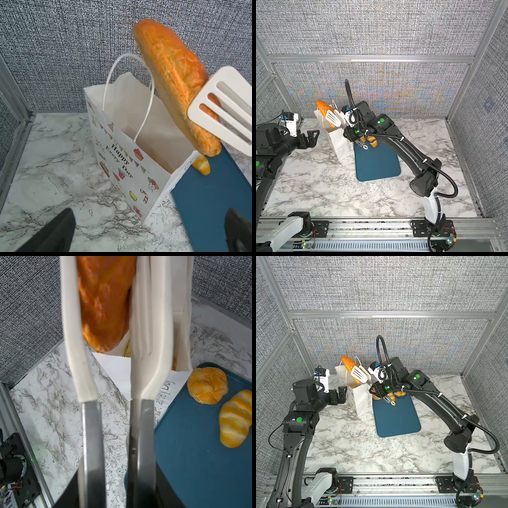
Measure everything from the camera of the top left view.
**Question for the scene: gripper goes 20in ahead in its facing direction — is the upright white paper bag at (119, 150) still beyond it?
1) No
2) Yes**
1) No

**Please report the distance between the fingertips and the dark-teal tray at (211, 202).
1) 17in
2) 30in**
1) 17in

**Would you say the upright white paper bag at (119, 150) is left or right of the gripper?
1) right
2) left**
2) left

